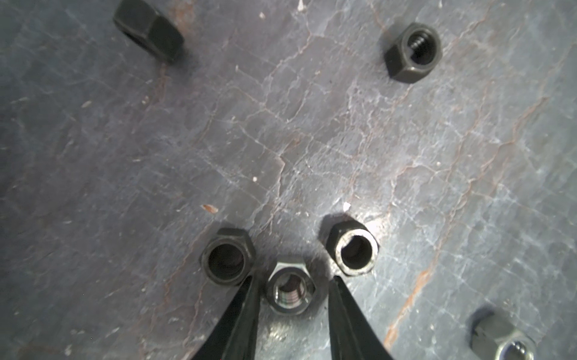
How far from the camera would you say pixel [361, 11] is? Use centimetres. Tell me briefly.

That's 9.9 cm.

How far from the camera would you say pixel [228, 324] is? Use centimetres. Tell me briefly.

That's 6.4 cm.

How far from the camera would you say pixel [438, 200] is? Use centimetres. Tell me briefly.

That's 10.7 cm.

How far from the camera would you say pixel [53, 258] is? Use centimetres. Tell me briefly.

That's 8.8 cm.

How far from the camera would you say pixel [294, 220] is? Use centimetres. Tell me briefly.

That's 9.9 cm.

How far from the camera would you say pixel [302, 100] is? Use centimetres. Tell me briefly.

That's 9.7 cm.

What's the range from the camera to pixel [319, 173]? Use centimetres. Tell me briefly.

Around 9.9 cm.

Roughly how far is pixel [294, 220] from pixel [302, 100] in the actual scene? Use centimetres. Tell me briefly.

About 5.5 cm apart.

